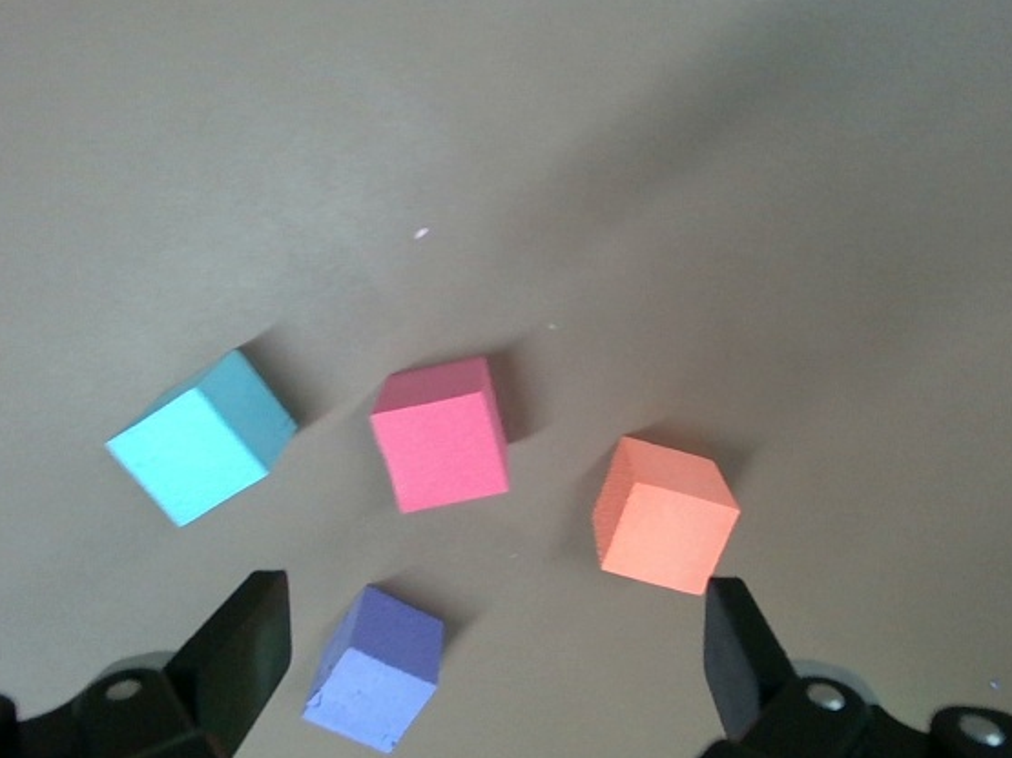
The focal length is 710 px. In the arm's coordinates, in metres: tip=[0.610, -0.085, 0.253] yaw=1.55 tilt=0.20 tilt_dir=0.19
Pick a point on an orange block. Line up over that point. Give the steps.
Orange block: at (666, 511)
Going straight down, the gripper lands at: (506, 328)
Error right in the picture ≈ 0.085 m
Error up in the picture ≈ -0.092 m
Picture right, in the arm's axes = (cos(yaw), sin(yaw)) = (cos(1.55), sin(1.55)) = (0.021, 1.000)
Picture up, in the arm's axes = (-sin(yaw), cos(yaw)) = (-1.000, 0.021)
Move = error right × picture right + error up × picture up = 0.085 × (0.021, 1.000) + (-0.092) × (-1.000, 0.021) = (0.094, 0.083) m
Goal = tip + move = (0.610, -0.085) + (0.094, 0.083) = (0.704, -0.002) m
Length of the move = √(0.094² + 0.083²) = 0.125 m
Lined up to begin with (within 0.02 m)? 0.125 ≥ 0.02, so no
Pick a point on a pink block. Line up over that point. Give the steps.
Pink block: at (434, 416)
Going straight down, the gripper lands at: (506, 328)
Error right in the picture ≈ -0.038 m
Error up in the picture ≈ -0.030 m
Picture right, in the arm's axes = (cos(yaw), sin(yaw)) = (cos(1.55), sin(1.55)) = (0.021, 1.000)
Picture up, in the arm's axes = (-sin(yaw), cos(yaw)) = (-1.000, 0.021)
Move = error right × picture right + error up × picture up = -0.038 × (0.021, 1.000) + (-0.030) × (-1.000, 0.021) = (0.029, -0.039) m
Goal = tip + move = (0.610, -0.085) + (0.029, -0.039) = (0.639, -0.124) m
Length of the move = √(0.029² + (-0.039)²) = 0.049 m
Lined up to begin with (within 0.02 m)? 0.049 ≥ 0.02, so no
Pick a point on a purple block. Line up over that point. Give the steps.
Purple block: at (378, 675)
Going straight down, the gripper lands at: (506, 328)
Error right in the picture ≈ -0.083 m
Error up in the picture ≈ -0.196 m
Picture right, in the arm's axes = (cos(yaw), sin(yaw)) = (cos(1.55), sin(1.55)) = (0.021, 1.000)
Picture up, in the arm's axes = (-sin(yaw), cos(yaw)) = (-1.000, 0.021)
Move = error right × picture right + error up × picture up = -0.083 × (0.021, 1.000) + (-0.196) × (-1.000, 0.021) = (0.194, -0.087) m
Goal = tip + move = (0.610, -0.085) + (0.194, -0.087) = (0.804, -0.172) m
Length of the move = √(0.194² + (-0.087)²) = 0.213 m
Lined up to begin with (within 0.02 m)? 0.213 ≥ 0.02, so no
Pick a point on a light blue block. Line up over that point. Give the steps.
Light blue block: at (216, 434)
Going straight down, the gripper lands at: (506, 328)
Error right in the picture ≈ -0.149 m
Error up in the picture ≈ -0.034 m
Picture right, in the arm's axes = (cos(yaw), sin(yaw)) = (cos(1.55), sin(1.55)) = (0.021, 1.000)
Picture up, in the arm's axes = (-sin(yaw), cos(yaw)) = (-1.000, 0.021)
Move = error right × picture right + error up × picture up = -0.149 × (0.021, 1.000) + (-0.034) × (-1.000, 0.021) = (0.031, -0.150) m
Goal = tip + move = (0.610, -0.085) + (0.031, -0.150) = (0.641, -0.235) m
Length of the move = √(0.031² + (-0.150)²) = 0.153 m
Lined up to begin with (within 0.02 m)? 0.153 ≥ 0.02, so no
